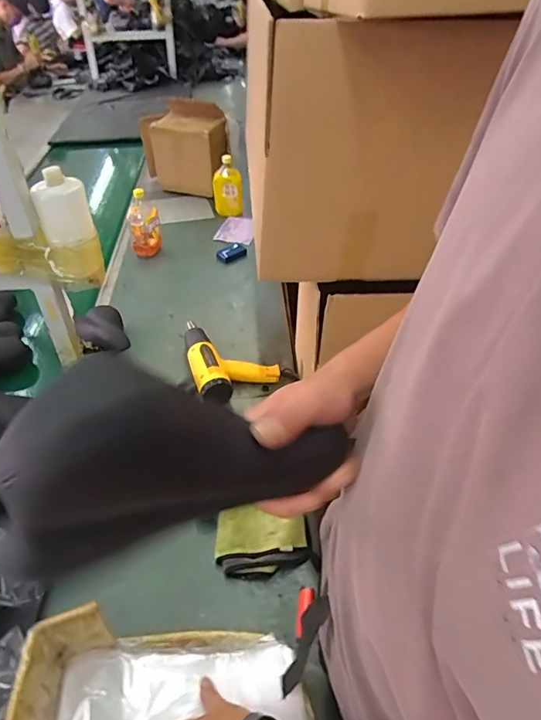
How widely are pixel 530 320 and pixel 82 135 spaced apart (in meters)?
2.819

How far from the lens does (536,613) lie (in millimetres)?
177

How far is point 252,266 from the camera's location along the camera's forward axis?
4.642ft

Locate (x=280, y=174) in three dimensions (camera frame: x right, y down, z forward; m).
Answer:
(0.011, -0.255, 0.642)

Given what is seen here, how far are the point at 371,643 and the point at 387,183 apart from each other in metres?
0.582

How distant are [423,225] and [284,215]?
0.220m

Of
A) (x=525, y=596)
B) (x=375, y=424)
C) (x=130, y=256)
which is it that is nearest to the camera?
(x=525, y=596)

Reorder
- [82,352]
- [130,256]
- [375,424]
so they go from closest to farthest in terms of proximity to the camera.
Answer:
[375,424] → [82,352] → [130,256]

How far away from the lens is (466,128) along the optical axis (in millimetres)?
666

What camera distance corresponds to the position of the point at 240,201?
169.7cm

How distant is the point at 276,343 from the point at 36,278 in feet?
1.872

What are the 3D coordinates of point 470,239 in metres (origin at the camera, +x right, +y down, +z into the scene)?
(0.107, -0.065, 0.261)

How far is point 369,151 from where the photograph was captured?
65.8 centimetres

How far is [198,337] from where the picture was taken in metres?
1.108

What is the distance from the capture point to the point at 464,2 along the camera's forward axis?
480 millimetres

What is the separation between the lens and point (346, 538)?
0.385 m

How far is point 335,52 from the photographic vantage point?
57.7 centimetres

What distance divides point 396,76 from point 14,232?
0.714 meters

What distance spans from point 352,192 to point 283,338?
54.7 centimetres

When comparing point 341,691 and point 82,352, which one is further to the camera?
point 82,352

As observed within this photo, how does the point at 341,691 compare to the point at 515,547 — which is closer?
the point at 515,547

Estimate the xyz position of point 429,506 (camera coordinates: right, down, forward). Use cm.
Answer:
(8.1, 7.6, 24.7)
